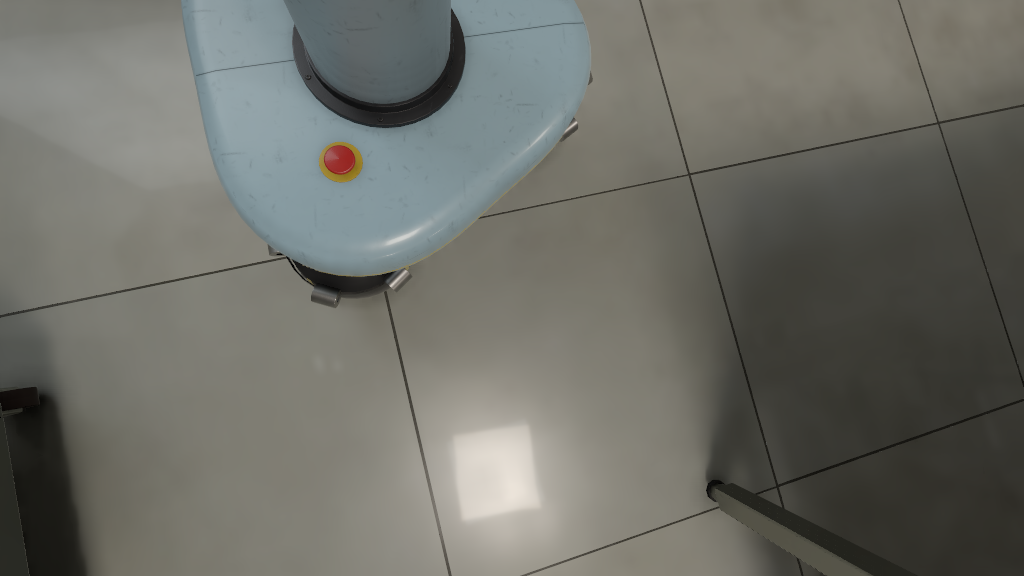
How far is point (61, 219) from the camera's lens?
697 millimetres

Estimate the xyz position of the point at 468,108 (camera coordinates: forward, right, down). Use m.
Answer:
(0.544, -0.052, -0.216)

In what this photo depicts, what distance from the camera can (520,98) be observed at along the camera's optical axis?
0.555 meters

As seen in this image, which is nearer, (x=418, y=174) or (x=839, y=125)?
(x=418, y=174)

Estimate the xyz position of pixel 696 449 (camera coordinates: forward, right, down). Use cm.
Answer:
(81.0, 33.1, 29.0)

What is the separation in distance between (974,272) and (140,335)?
156.0 centimetres

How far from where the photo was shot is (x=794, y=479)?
0.832 meters

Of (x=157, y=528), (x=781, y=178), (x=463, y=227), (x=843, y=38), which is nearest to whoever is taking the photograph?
(x=463, y=227)

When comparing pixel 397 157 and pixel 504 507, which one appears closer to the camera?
pixel 397 157

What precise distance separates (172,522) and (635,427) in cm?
74.4

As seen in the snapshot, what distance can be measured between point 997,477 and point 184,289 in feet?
5.046

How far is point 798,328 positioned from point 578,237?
18.25 inches

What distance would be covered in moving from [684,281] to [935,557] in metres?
0.712

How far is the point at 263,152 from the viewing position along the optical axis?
1.648 ft

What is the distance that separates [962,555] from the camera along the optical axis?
2.842 feet

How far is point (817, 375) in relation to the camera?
862 millimetres

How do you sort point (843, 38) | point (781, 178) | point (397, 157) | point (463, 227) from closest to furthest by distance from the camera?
point (397, 157) → point (463, 227) → point (781, 178) → point (843, 38)

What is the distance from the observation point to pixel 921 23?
0.992 m

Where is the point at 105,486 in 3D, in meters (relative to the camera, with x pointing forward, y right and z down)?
(0.668, -0.601, 0.294)

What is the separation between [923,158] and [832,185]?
23.4 centimetres

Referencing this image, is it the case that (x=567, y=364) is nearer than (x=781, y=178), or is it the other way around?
(x=567, y=364)

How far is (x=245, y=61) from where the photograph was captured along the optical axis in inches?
20.09

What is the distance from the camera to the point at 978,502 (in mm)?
884
